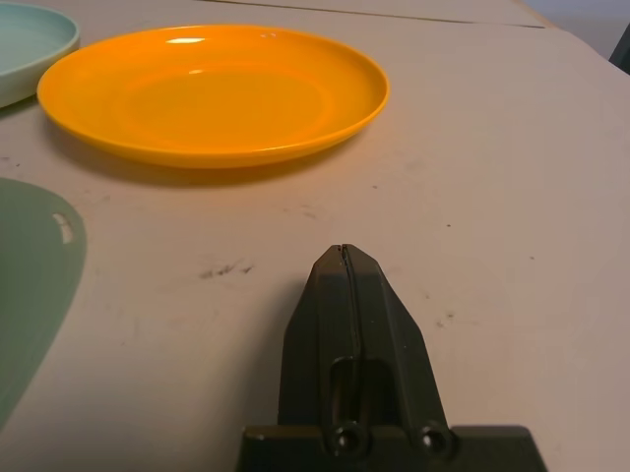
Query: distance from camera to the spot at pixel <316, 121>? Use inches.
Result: About 8.7 inches.
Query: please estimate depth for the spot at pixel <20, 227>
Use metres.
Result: About 0.147 metres.
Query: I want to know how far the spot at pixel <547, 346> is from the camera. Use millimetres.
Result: About 123 millimetres.
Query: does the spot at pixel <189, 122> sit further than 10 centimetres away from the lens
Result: Yes.
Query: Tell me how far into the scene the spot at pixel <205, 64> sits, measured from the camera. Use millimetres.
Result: About 269 millimetres.
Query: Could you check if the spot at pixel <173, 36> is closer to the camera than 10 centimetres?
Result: No.
